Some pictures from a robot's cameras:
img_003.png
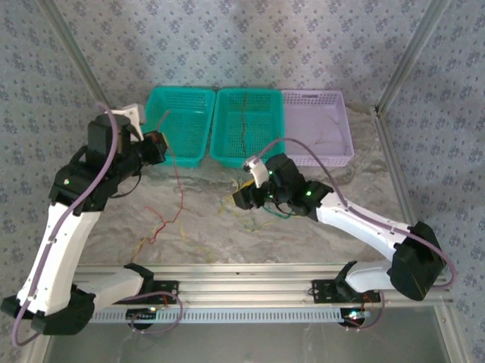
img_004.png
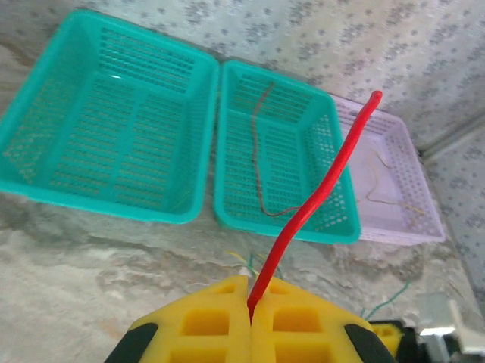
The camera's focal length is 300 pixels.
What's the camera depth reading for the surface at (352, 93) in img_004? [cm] 71.3 centimeters
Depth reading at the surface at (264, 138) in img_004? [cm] 66.1 centimeters
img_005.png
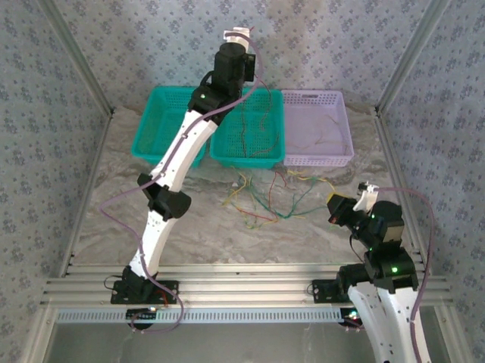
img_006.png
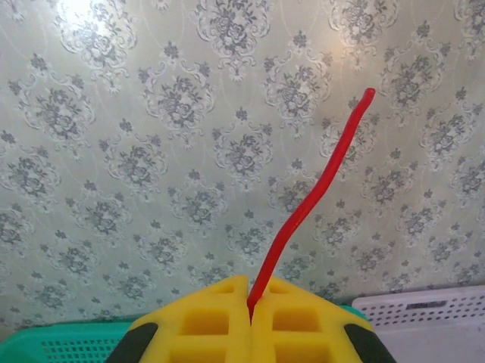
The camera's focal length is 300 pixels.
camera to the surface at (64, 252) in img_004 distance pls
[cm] 41.5 centimeters
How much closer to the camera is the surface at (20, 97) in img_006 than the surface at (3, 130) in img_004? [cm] 8.5 centimeters
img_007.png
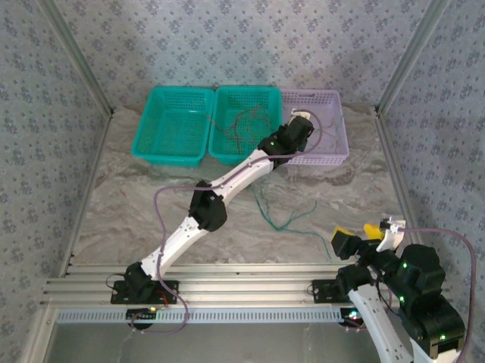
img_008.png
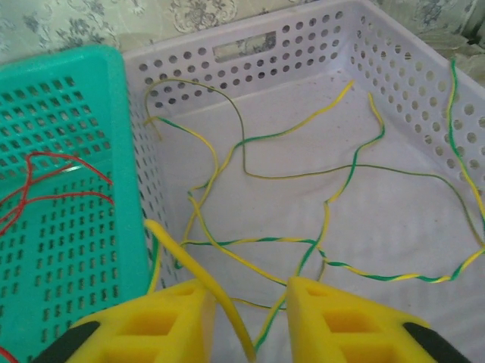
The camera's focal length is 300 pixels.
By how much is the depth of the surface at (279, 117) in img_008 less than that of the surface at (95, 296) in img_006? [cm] 10.7 centimeters
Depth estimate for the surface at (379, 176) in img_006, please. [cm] 35.7 centimeters
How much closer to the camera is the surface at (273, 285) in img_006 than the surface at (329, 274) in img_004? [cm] 47.8 centimeters
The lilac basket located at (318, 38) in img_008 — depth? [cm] 31.9 centimeters
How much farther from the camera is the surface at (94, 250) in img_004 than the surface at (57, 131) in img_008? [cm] 15.6 centimeters
